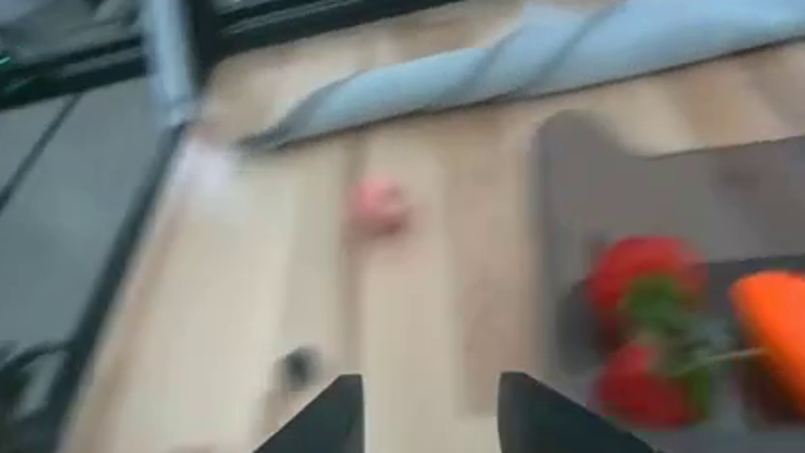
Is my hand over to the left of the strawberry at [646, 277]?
Yes.
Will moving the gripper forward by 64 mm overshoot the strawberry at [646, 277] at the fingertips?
No.
